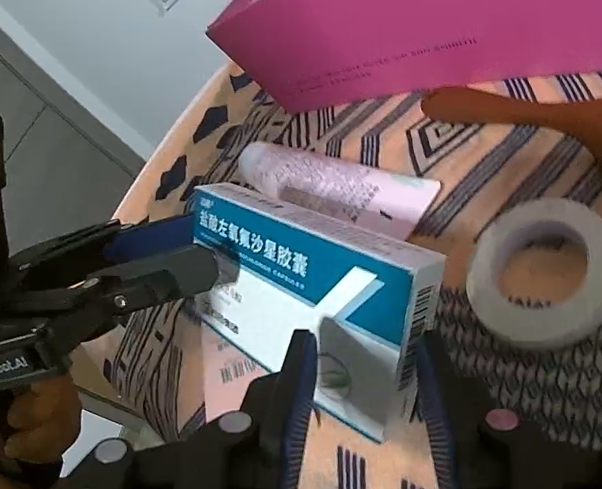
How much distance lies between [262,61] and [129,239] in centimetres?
17.9

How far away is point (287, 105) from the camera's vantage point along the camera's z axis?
1.123 feet

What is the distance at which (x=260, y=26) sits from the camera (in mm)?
256

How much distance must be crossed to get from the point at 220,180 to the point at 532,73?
0.269 meters

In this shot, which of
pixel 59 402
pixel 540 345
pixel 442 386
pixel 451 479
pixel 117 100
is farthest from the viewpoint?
pixel 117 100

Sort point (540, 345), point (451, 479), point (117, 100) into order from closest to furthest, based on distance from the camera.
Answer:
1. point (451, 479)
2. point (540, 345)
3. point (117, 100)

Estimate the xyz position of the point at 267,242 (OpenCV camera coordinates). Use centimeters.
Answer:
(-1.2, -0.1, 14.9)

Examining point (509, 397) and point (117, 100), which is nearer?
point (509, 397)

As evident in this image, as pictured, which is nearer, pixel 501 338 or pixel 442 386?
pixel 442 386

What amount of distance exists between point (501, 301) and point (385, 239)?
49 millimetres

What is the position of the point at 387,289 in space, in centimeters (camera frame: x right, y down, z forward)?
(2.4, 1.2, 11.3)

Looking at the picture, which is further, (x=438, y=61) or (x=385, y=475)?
(x=438, y=61)

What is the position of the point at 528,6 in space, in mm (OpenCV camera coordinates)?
(104, -115, 152)

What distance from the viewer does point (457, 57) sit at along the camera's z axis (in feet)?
0.683

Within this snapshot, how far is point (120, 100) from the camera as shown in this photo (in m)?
1.239

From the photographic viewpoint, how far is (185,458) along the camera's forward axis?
7.0cm

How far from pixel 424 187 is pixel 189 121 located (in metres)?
0.434

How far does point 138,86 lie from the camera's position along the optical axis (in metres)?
1.090

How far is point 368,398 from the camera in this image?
0.412 ft

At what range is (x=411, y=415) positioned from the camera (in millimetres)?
142

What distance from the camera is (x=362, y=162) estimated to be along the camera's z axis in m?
0.247

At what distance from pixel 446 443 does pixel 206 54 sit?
0.889m

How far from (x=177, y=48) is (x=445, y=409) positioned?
0.939 meters
